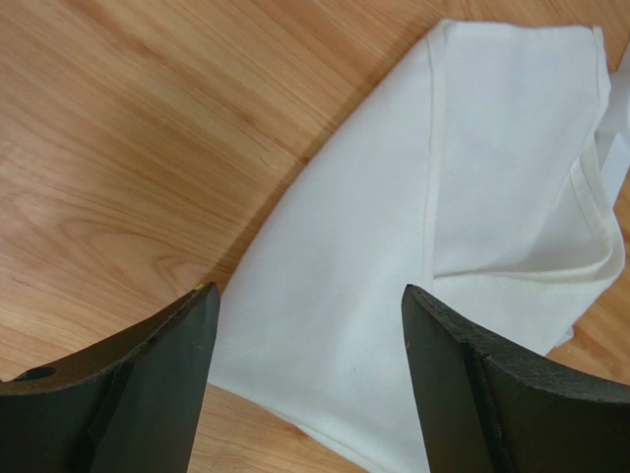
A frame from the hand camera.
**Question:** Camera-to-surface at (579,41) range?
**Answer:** ~29.7 cm.

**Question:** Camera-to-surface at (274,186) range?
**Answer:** ~22.3 cm.

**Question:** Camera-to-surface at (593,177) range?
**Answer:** ~31.1 cm.

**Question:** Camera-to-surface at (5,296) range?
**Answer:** ~17.9 cm.

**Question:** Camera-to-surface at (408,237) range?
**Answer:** ~25.2 cm.

